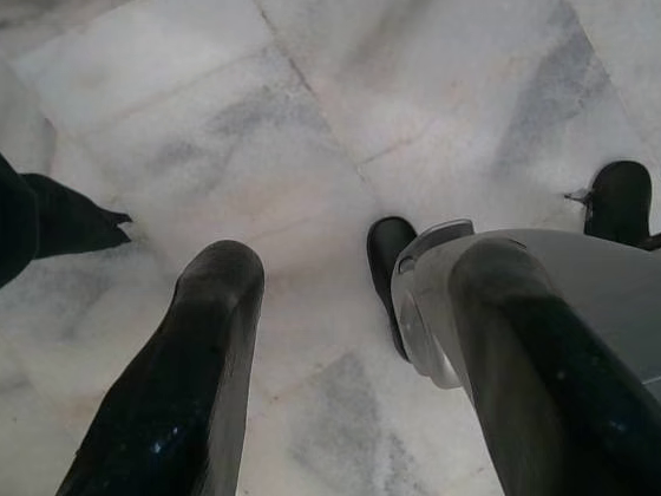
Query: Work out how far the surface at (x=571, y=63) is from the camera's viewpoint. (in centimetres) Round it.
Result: 57 centimetres
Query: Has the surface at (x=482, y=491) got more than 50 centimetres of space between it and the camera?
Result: yes
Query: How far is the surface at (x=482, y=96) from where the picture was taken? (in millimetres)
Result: 577 millimetres
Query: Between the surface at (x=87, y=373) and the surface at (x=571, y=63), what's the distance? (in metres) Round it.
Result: 0.72 metres
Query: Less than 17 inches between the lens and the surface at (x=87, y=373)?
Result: no
